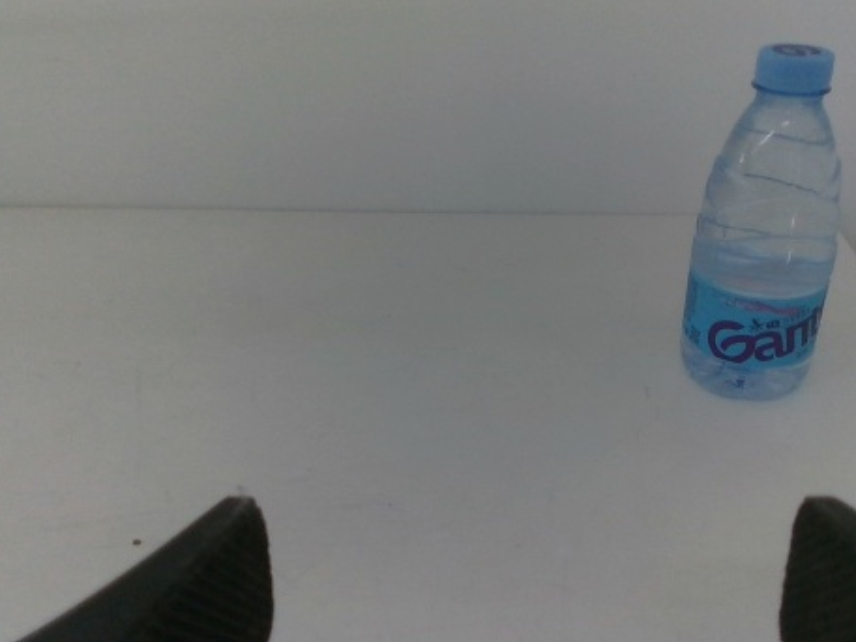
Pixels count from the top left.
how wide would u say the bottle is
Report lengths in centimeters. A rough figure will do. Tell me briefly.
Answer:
6 centimetres
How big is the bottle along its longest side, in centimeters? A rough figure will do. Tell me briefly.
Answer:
About 17 centimetres.
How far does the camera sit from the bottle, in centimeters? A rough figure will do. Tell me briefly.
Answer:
Roughly 39 centimetres.
